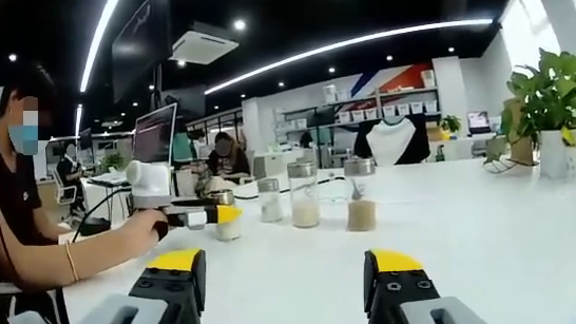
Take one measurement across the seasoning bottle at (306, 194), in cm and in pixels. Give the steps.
Real size ≈ 5.1 cm
Opposite edges: (291, 196), (318, 193)
Size in pixels = √((318 − 291)² + (196 − 193)²) = 27 px
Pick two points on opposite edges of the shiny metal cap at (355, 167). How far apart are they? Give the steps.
Real size ≈ 5.1 cm
Opposite edges: (344, 167), (375, 167)
Size in pixels = 375 − 344 = 31 px
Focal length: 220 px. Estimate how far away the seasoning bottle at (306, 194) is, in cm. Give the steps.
Distance = focal length × real size ÷ size in pixels = 220 × 5.1 ÷ 27 = 41.6 cm
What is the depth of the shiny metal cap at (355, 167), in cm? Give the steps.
Distance = focal length × real size ÷ size in pixels = 220 × 5.1 ÷ 31 = 36.2 cm
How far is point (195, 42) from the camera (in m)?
2.757
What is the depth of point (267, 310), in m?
0.182
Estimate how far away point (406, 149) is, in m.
1.013
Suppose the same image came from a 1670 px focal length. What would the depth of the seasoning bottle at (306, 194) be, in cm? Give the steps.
Distance = focal length × real size ÷ size in pixels = 1670 × 5.1 ÷ 27 = 315.4 cm
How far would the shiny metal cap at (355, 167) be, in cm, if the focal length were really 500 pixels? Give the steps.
Distance = focal length × real size ÷ size in pixels = 500 × 5.1 ÷ 31 = 82.3 cm
